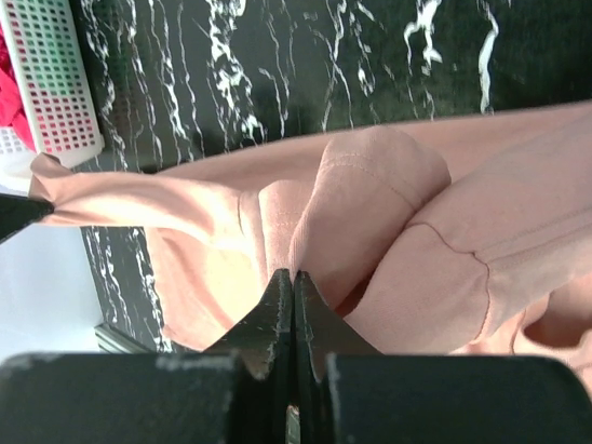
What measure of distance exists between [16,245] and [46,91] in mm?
373

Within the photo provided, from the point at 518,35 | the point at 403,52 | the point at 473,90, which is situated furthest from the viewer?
the point at 403,52

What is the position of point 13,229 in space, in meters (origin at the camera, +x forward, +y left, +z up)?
(0.456, 0.306, -0.008)

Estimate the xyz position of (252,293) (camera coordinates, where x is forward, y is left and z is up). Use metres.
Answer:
(0.496, 0.051, -0.084)

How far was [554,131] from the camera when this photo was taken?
22.0 cm

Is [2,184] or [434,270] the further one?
[2,184]

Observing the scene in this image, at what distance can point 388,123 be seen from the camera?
12.71 inches

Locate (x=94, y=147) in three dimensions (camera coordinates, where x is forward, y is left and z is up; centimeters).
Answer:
(62.8, 30.0, 11.1)

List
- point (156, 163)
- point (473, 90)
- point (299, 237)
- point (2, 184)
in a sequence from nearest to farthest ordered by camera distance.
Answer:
1. point (299, 237)
2. point (473, 90)
3. point (156, 163)
4. point (2, 184)

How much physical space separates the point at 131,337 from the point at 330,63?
2.204 feet

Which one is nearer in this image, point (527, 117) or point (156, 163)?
point (527, 117)

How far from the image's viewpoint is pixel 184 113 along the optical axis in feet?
1.613

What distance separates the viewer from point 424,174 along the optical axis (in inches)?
6.87

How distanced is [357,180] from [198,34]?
352 millimetres

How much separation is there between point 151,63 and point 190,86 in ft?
0.258

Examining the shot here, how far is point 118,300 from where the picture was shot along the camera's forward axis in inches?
31.38

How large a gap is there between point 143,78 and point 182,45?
0.316 feet

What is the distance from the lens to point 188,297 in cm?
59.7

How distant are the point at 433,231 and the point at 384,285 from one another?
33mm

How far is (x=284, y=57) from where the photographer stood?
14.62 inches

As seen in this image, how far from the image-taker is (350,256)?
0.159 meters

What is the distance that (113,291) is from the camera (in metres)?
0.795

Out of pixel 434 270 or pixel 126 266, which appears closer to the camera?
pixel 434 270
